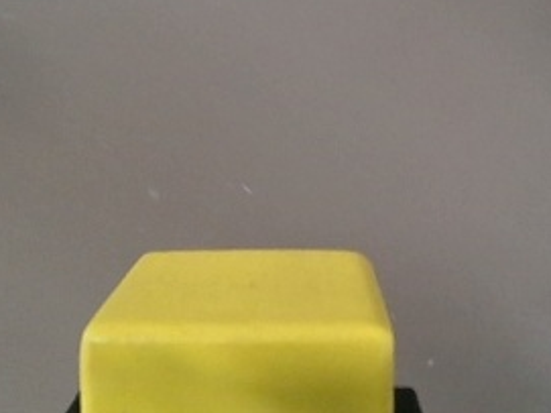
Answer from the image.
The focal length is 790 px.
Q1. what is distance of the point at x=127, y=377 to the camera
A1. 135 millimeters.

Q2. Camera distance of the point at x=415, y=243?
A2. 458 millimeters.

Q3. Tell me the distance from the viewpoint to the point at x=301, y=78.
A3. 438 millimeters.

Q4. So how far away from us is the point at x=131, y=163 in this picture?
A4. 455 millimeters.

